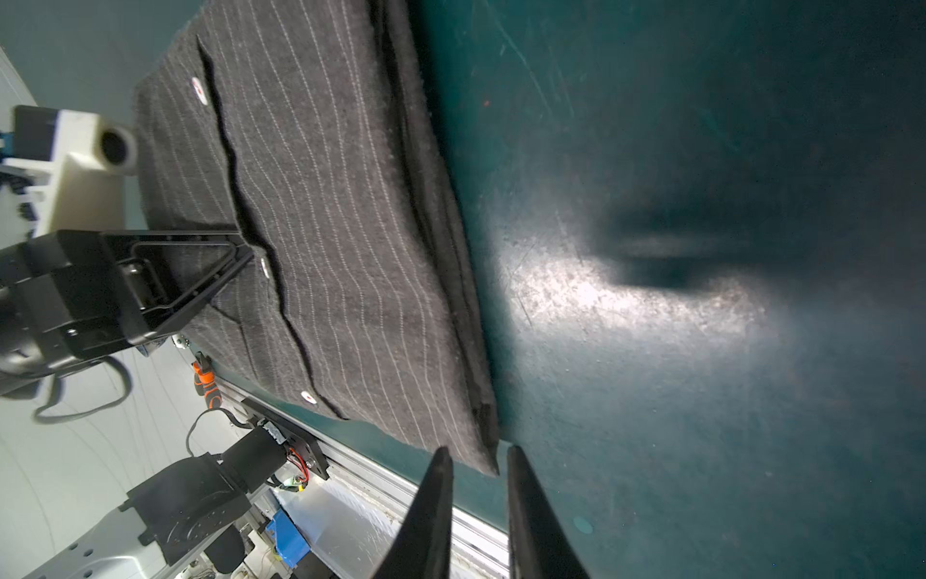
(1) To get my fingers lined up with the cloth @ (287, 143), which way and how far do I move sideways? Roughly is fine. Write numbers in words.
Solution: Left eight centimetres.
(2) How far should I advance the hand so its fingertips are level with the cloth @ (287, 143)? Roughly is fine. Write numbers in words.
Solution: Ten centimetres.
